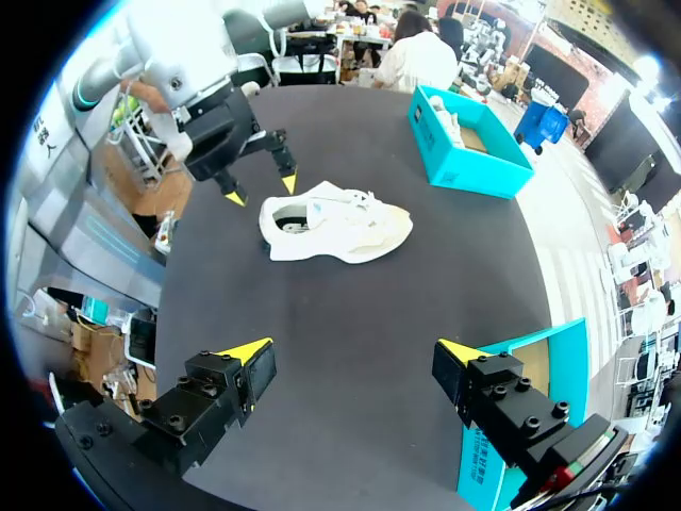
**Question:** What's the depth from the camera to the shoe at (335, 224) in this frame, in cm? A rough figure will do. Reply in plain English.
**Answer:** In camera coordinates, the shoe at (335, 224) has a depth of 35 cm.

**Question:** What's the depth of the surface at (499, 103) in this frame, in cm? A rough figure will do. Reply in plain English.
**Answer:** In camera coordinates, the surface at (499, 103) has a depth of 277 cm.

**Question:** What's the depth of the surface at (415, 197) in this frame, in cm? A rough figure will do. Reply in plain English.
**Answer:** In camera coordinates, the surface at (415, 197) has a depth of 52 cm.

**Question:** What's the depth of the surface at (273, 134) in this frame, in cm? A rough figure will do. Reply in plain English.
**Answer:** In camera coordinates, the surface at (273, 134) has a depth of 23 cm.

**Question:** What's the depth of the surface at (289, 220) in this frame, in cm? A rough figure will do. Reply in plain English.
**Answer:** In camera coordinates, the surface at (289, 220) has a depth of 41 cm.

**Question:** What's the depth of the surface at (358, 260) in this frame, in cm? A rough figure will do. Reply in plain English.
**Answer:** In camera coordinates, the surface at (358, 260) has a depth of 42 cm.

